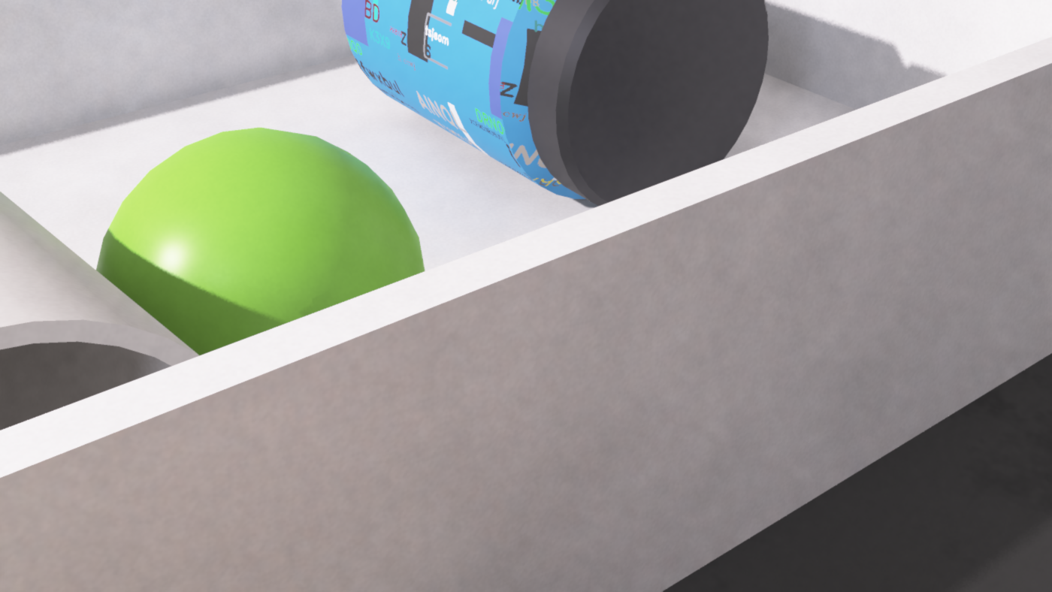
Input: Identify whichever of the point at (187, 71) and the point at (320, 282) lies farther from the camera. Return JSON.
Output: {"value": "point at (187, 71)"}
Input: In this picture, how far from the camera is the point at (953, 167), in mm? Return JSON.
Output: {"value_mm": 199}
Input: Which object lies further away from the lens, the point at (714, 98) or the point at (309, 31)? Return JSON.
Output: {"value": "point at (309, 31)"}
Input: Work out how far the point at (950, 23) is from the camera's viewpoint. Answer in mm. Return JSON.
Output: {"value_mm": 329}
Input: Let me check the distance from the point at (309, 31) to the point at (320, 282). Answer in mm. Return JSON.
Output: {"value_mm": 223}
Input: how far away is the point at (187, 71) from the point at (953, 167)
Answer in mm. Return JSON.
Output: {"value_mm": 261}
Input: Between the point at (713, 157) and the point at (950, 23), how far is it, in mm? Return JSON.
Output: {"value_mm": 84}
